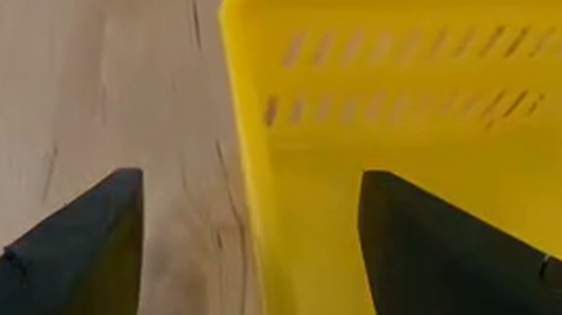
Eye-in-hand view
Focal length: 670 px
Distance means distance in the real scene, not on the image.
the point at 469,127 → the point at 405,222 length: 12 centimeters.
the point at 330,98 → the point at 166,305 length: 7 centimeters.
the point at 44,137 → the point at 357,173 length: 9 centimeters.
